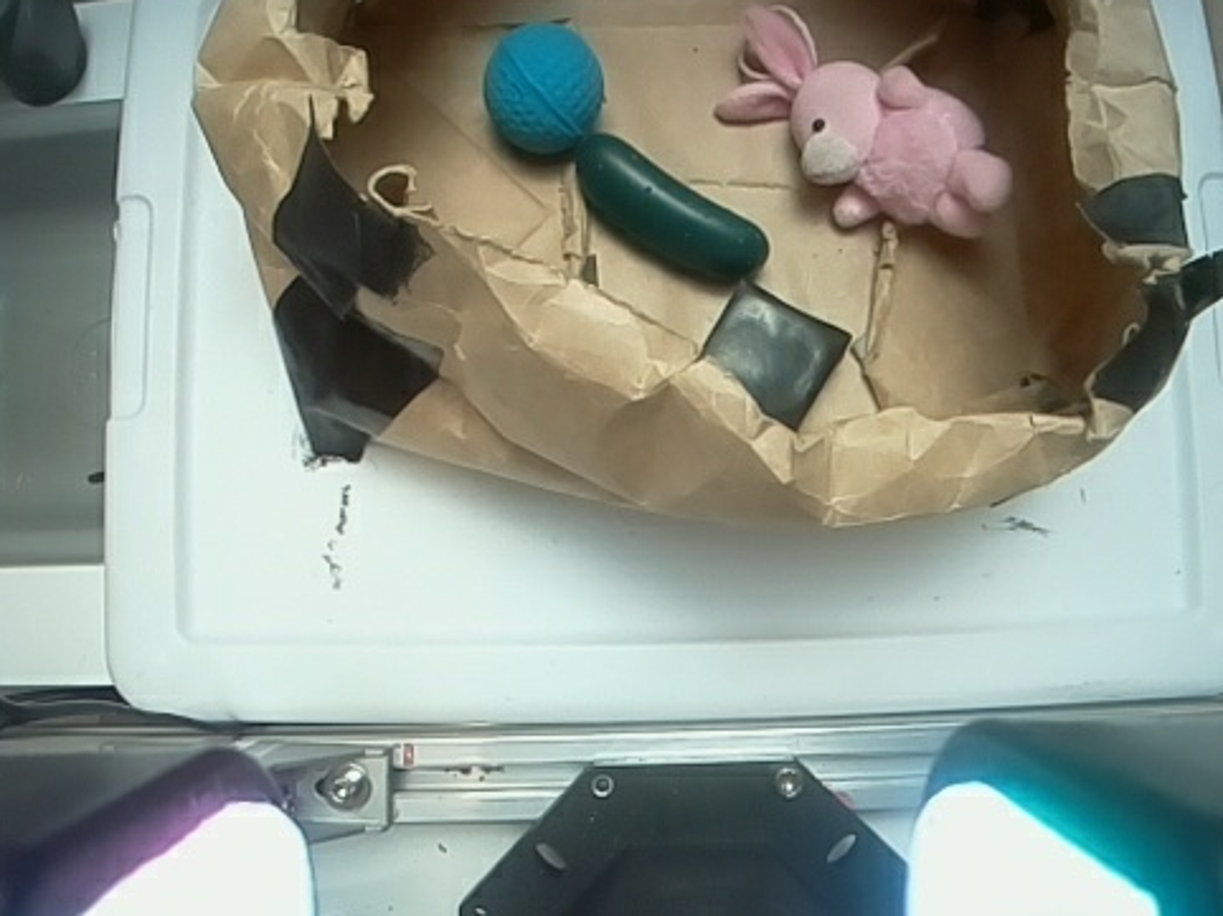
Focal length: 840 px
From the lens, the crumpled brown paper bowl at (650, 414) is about 18 centimeters away.
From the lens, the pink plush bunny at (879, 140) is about 27 centimeters away.
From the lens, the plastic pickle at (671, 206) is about 28 centimeters away.
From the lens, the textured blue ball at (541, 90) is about 26 centimeters away.
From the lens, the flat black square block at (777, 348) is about 27 centimeters away.
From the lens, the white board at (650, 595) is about 29 centimeters away.
